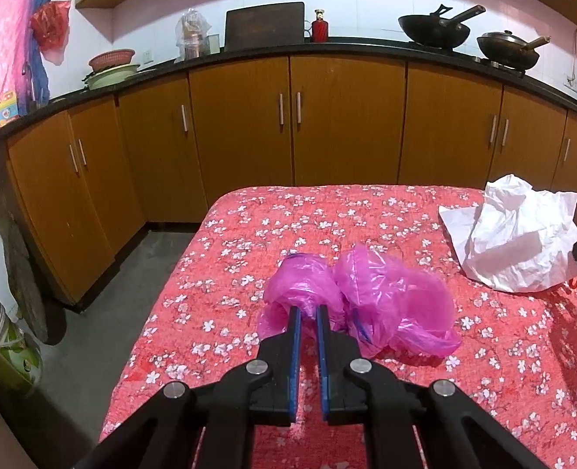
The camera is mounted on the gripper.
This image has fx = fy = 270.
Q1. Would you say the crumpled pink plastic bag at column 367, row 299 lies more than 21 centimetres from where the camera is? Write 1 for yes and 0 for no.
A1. 0

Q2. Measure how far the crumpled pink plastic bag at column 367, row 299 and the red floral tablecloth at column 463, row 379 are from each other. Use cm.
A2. 9.9 centimetres

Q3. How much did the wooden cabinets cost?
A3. I can't tell what the cabinets cost from a photo.

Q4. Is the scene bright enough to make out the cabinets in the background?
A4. Yes, the room is lit well enough for the cabinets to be seen clearly.

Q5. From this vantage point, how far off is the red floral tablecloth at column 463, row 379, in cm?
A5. 12.9 centimetres

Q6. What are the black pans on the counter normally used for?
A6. Cooking or frying food

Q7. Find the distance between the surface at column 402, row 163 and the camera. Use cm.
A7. 88.3 centimetres

